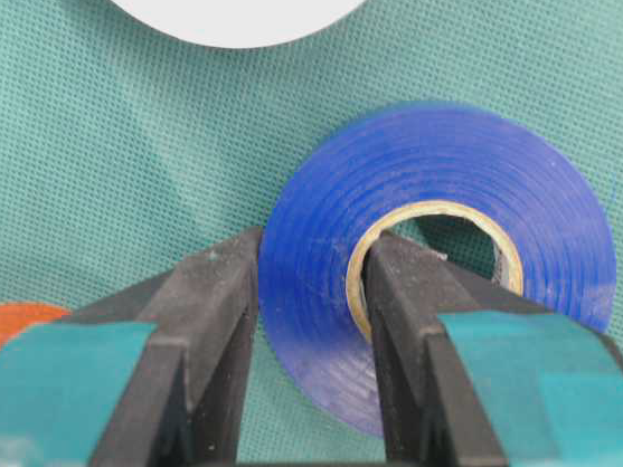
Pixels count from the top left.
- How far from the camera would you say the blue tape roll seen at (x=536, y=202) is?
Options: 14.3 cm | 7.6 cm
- 14.3 cm
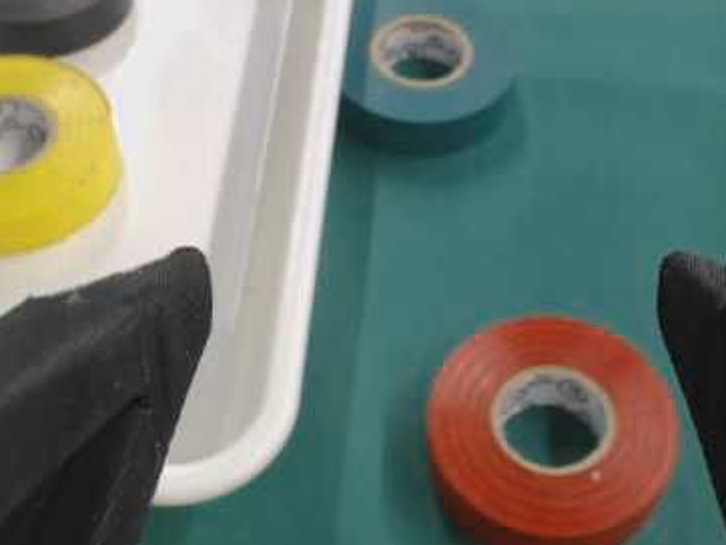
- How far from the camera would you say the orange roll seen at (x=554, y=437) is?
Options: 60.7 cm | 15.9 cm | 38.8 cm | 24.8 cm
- 38.8 cm
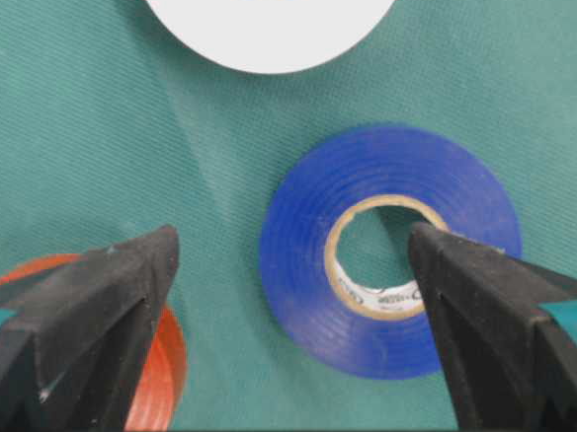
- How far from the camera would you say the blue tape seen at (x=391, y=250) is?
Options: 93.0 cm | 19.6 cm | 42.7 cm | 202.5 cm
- 19.6 cm
